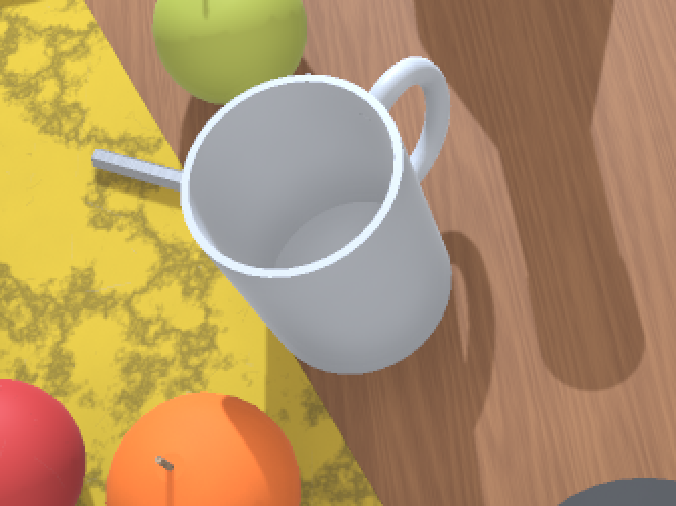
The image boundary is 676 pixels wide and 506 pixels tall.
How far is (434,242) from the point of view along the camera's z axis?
0.43 m

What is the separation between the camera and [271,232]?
47.4 centimetres

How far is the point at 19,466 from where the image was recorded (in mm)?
418

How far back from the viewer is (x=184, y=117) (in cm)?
53.8

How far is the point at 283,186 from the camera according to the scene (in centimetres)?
46.1

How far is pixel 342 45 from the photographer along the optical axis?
1.749 feet

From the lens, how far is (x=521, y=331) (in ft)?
1.48

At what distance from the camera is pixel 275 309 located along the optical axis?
405mm
